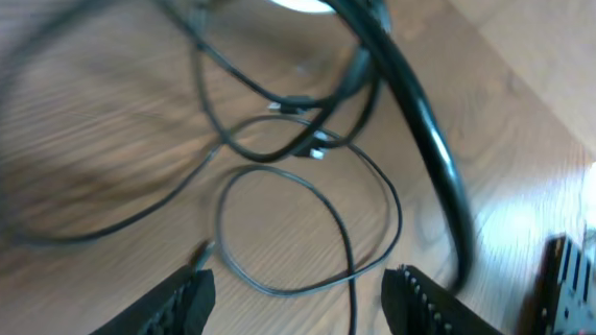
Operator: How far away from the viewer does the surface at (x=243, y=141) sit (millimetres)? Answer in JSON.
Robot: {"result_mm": 350}
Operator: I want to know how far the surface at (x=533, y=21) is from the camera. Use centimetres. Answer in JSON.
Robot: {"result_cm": 68.8}
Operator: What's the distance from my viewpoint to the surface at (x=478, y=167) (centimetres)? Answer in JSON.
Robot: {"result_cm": 52.5}
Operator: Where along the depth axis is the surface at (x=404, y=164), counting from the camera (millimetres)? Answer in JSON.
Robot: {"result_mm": 447}
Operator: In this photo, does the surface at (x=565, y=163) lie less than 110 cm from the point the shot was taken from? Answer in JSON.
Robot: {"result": true}
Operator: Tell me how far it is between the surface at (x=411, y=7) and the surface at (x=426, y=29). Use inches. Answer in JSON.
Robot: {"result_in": 2.2}
